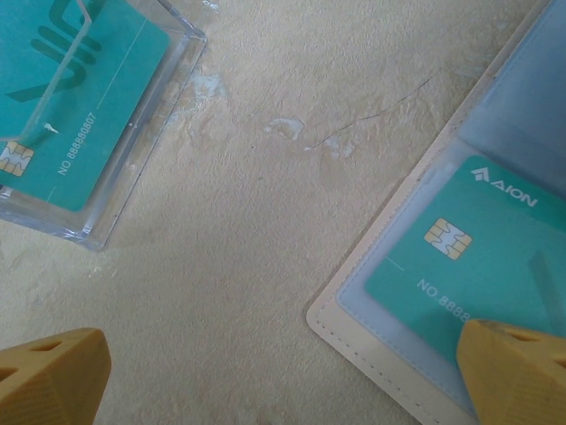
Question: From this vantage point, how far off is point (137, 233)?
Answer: about 14.2 centimetres

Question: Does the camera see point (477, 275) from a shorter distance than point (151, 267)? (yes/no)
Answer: yes

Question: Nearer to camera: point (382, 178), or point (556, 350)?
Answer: point (556, 350)

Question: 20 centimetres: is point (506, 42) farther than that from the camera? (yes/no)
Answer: no

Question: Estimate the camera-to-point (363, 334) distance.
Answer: about 10.9 centimetres

